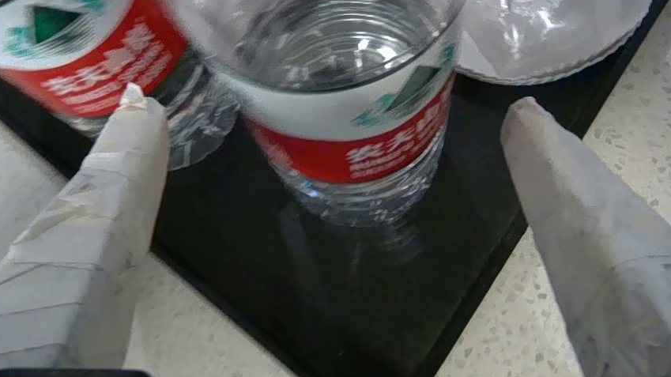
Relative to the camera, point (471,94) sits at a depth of 22.4 cm.
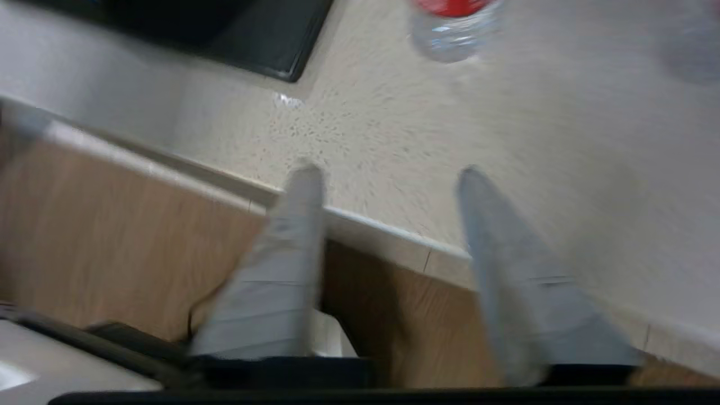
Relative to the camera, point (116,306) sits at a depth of 122.8 cm.
